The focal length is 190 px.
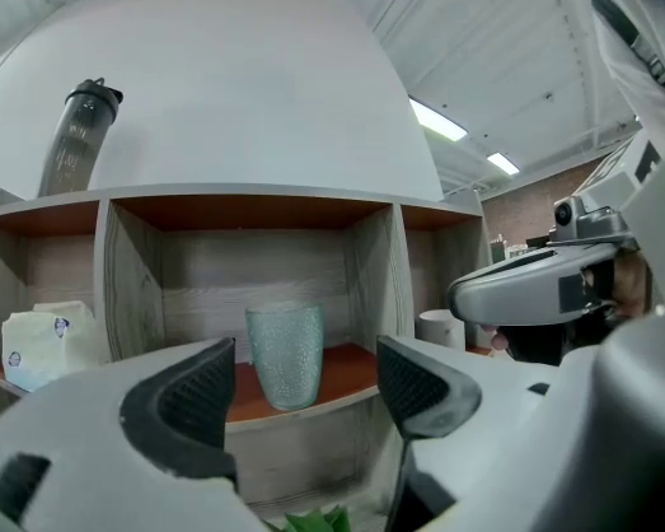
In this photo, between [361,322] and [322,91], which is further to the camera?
[322,91]

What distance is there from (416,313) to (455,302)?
1.030 feet

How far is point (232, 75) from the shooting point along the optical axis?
25.7cm

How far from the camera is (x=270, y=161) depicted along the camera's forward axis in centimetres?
28.8

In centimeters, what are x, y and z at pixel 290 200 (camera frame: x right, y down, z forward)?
(-4.1, -6.5, 18.0)

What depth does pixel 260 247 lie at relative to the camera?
0.276 m

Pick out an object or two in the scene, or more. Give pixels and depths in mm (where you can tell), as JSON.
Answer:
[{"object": "white packet", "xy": [41, 343]}, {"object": "pale green textured cup", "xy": [285, 355], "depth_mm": 153}, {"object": "wooden shelf", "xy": [243, 199], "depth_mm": 159}]

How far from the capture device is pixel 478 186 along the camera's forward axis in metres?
3.683

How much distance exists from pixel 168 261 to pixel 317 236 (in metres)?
0.235

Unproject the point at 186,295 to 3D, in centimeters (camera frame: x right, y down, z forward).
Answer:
(-20.4, 4.7, 22.6)

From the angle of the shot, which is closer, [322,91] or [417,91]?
[322,91]

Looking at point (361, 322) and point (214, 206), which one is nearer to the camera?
point (214, 206)

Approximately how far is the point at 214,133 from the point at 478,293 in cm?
40.3

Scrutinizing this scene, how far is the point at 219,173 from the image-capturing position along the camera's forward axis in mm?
250

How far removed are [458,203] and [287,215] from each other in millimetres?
363

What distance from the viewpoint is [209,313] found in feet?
0.784

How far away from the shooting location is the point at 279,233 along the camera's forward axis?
0.290m

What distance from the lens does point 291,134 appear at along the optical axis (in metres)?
0.309
